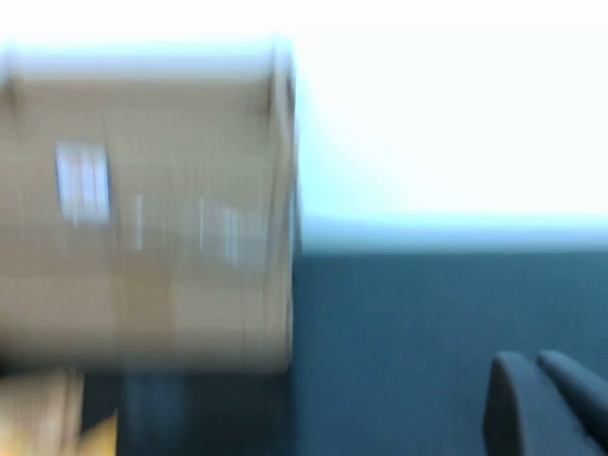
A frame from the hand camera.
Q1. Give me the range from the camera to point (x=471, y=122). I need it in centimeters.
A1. 67.6

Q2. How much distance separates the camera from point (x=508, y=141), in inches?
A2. 27.1

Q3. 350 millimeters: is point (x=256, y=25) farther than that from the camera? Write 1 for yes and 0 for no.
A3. 1

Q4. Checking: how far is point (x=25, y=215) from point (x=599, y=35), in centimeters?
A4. 60.1

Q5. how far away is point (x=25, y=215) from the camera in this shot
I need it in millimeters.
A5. 463

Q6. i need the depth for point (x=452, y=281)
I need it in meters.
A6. 0.612

